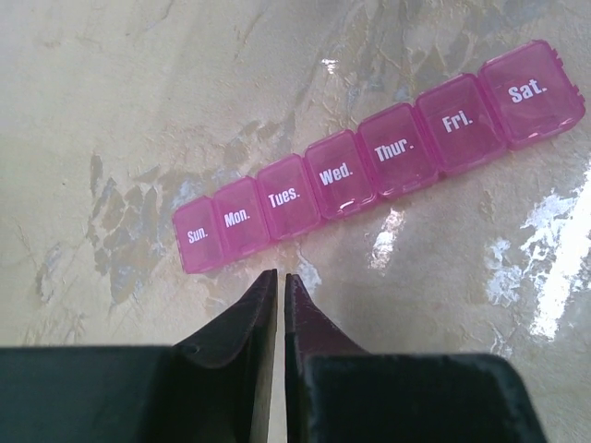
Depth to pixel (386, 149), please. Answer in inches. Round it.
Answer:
Close to 6 in.
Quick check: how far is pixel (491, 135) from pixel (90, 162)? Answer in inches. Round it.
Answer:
About 11 in apart.
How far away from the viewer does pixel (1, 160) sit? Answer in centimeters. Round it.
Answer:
Roughly 32 cm.
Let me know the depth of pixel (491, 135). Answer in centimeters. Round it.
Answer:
Depth: 15 cm.
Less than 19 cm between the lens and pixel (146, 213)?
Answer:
No
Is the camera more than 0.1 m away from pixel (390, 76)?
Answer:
Yes
